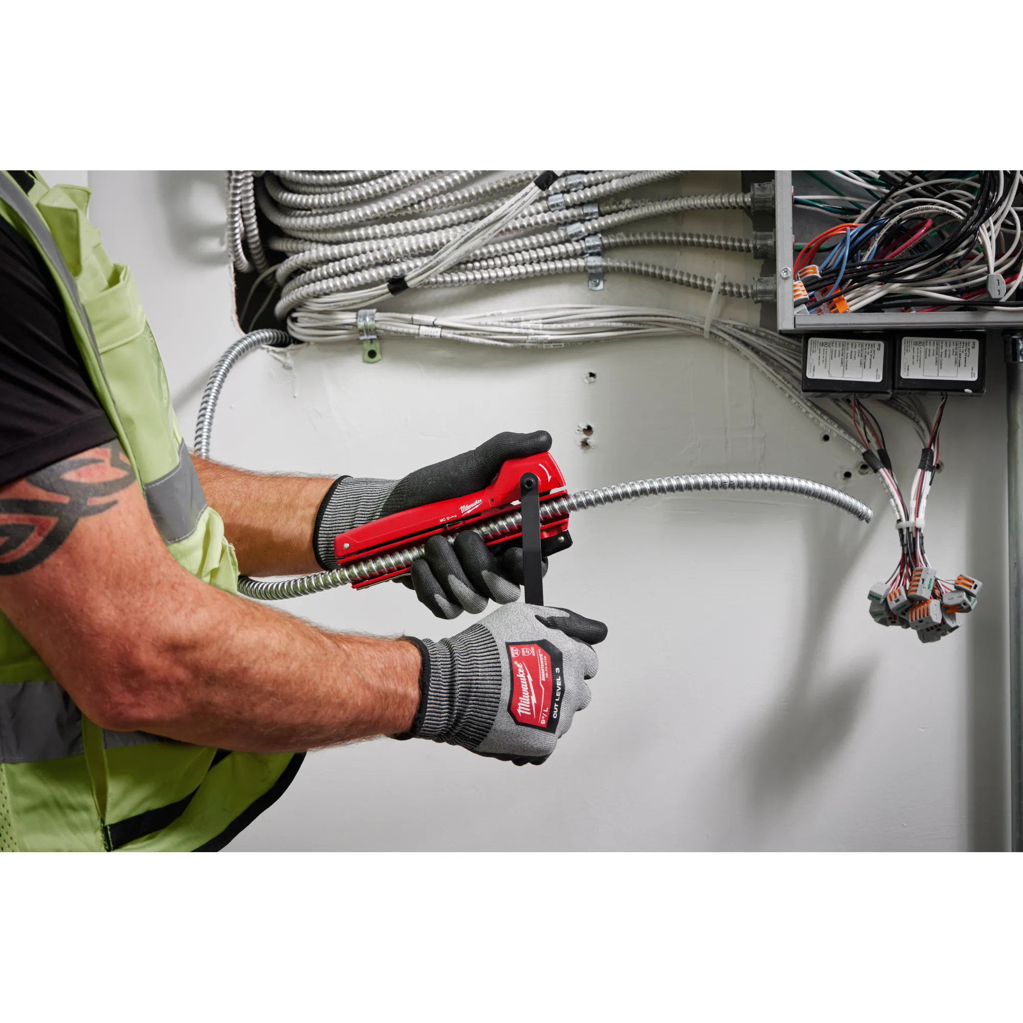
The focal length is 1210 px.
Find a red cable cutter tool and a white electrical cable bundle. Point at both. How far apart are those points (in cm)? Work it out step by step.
Red cable cutter tool: at (472, 513), depth: about 111.6 cm
White electrical cable bundle: at (606, 325), depth: about 140.1 cm
Offset across the image: about 26.1 cm
Depth offset = 140.1 - 111.6 = 28.5 cm
Straight-line distance = sqrt(offset across the image^2 + depth offset^2) = sqrt(26.1^2 + 28.5^2) = 38.6 cm
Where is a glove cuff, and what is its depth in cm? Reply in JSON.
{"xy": [457, 688], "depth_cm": 101.2}
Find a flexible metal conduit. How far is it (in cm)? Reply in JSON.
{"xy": [506, 519], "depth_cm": 111.3}
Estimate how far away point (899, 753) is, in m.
1.40
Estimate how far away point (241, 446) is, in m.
1.49
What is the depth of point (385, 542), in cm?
113.0
